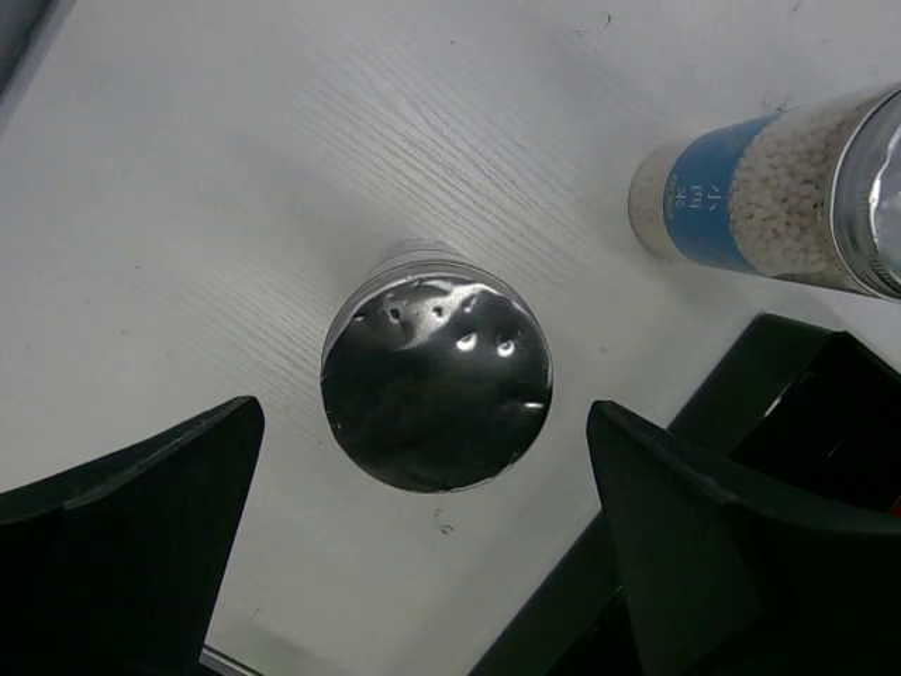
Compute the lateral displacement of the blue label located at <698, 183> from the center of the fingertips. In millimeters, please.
100 to the right

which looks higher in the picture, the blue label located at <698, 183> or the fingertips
The blue label located at <698, 183>.

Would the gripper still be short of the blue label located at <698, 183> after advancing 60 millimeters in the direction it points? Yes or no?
Yes.

